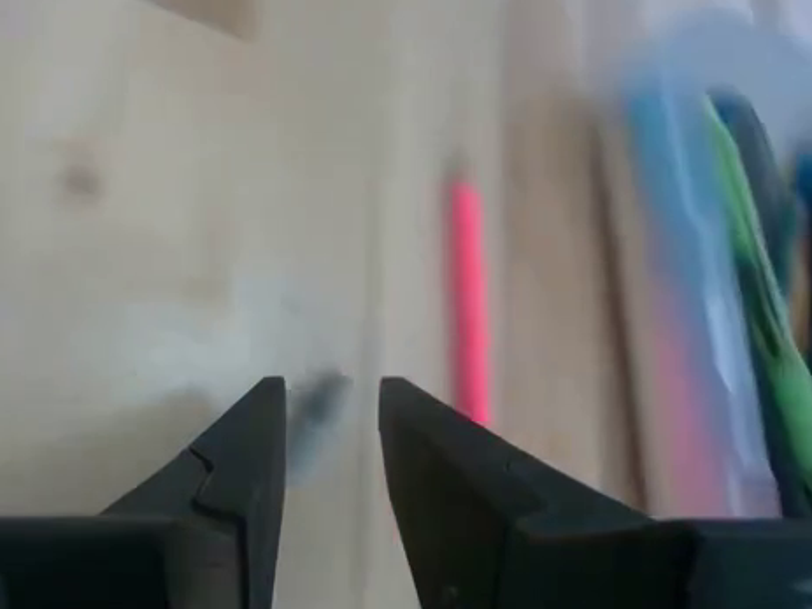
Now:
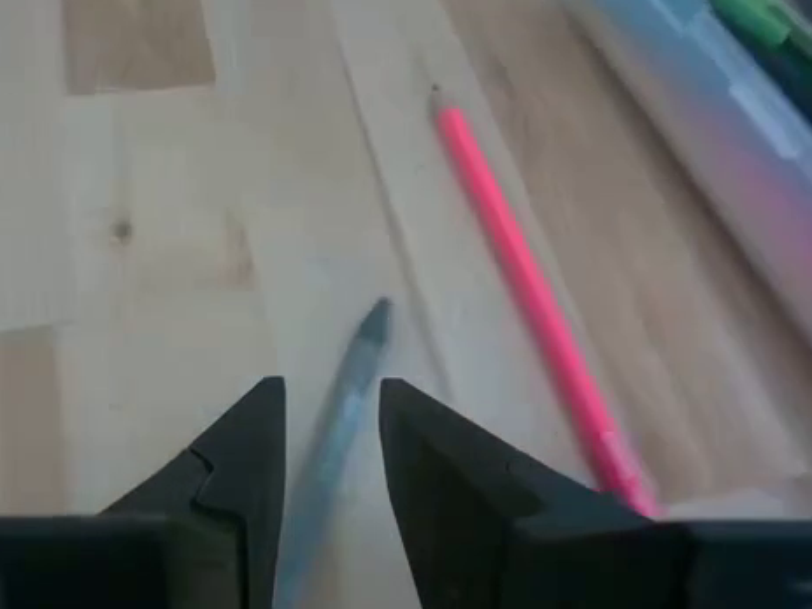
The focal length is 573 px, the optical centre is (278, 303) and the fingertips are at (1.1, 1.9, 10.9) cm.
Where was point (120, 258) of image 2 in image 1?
[70, 217]
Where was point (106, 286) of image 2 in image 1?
[43, 248]
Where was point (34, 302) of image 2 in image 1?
out of view
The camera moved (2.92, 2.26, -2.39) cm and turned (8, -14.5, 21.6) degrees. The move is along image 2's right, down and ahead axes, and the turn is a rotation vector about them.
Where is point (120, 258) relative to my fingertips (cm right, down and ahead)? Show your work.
In image 1: (70, 217)
Lens distortion: small
Corrected for the turn = (70, 217) rotated by (-8, 14.5, -21.6) degrees = (220, 350)
Disparity in x = 220 - 120 = 100 px
Pixels from centre = 220 - 278 = -58 px
Depth = (focal length × move right - pixels from centre × move ahead) / disparity = (573 × 2.92 - (-58) × (-2.39)) / 100 = (1673.16 - 138.62) / 100 = 1534.54 / 100 = 15.3 cm
Right of the camera = (x - centre x) × depth / focal length = (120 - 278) × 15.3 / 573 = -4.2 cm
Down from the camera = (y - centre y) × depth / focal length = (258 - 303) × 15.3 / 573 = -1.2 cm
Offset = (right, down, depth) - fingertips = (-4.2, -1.2, 15.3) - (1.1, 1.9, 10.9) = (-5.3, -3.1, 4.4) cm
Between the fingers? no
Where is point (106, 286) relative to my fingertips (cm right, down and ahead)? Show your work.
In image 1: (43, 248)
Lens distortion: small
Corrected for the turn = (43, 248) rotated by (-8, 14.5, -21.6) degrees = (207, 386)
Disparity in x = 207 - 106 = 101 px
Pixels from centre = 207 - 278 = -71 px
Depth = (focal length × move right - pixels from centre × move ahead) / disparity = (573 × 2.92 - (-71) × (-2.39)) / 101 = (1673.16 - 169.69) / 101 = 1503.47 / 101 = 14.9 cm
Right of the camera = (x - centre x) × depth / focal length = (106 - 278) × 14.9 / 573 = -4.5 cm
Down from the camera = (y - centre y) × depth / focal length = (286 - 303) × 14.9 / 573 = -0.4 cm
Offset = (right, down, depth) - fingertips = (-4.5, -0.4, 14.9) - (1.1, 1.9, 10.9) = (-5.6, -2.3, 4.0) cm
Between the fingers? no
